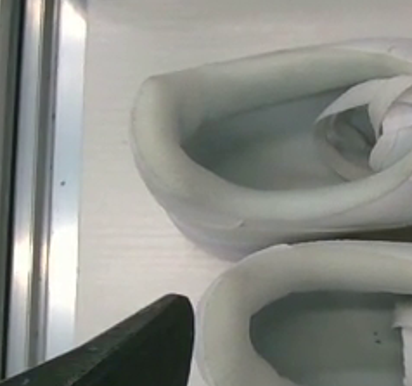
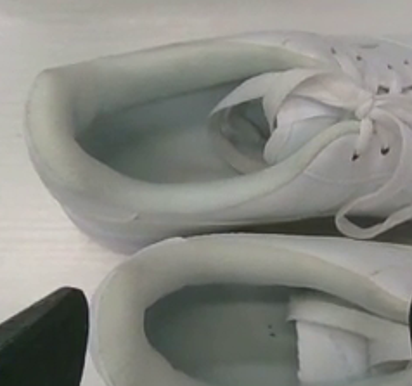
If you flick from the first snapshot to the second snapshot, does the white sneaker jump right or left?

Left

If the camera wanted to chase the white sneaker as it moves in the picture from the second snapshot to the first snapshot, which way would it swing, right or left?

Right

